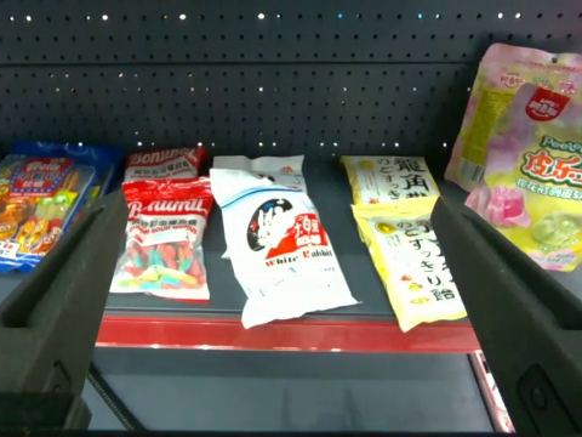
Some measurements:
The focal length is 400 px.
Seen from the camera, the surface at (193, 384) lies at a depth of 77 centimeters.
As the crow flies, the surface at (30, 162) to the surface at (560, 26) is 74 centimeters.
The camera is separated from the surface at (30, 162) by 56 centimeters.
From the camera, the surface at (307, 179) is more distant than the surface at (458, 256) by 50 centimeters.
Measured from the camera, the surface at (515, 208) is 51 centimeters away.
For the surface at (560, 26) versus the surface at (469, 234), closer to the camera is the surface at (469, 234).
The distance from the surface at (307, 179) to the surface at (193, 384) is 47 centimeters.
